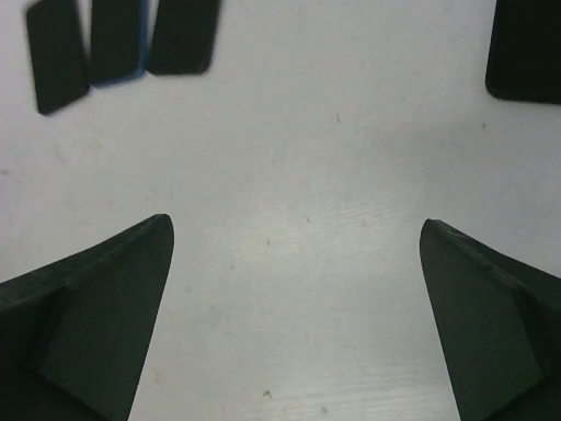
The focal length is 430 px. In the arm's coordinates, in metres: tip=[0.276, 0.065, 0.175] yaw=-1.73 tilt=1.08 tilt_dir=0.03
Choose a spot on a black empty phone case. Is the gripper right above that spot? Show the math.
Black empty phone case: pixel (553, 4)
Where the gripper would land: (380, 239)
Error right in the image ~ 0.132 m
Error up in the image ~ 0.167 m
Image right, in the arm's axes = (cos(yaw), sin(yaw)) = (cos(-1.73), sin(-1.73)) = (-0.159, -0.987)
Image up, in the arm's axes = (-sin(yaw), cos(yaw)) = (0.987, -0.159)
Move = error right * image right + error up * image up = 0.132 * (-0.159, -0.987) + 0.167 * (0.987, -0.159) = (0.144, -0.157) m
New position = tip + move = (0.276, 0.065) + (0.144, -0.157) = (0.420, -0.092) m
Distance to move = sqrt(0.144**2 + (-0.157)**2) = 0.213 m
Lined up (within 0.02 m)? 0.213 >= 0.02, so no
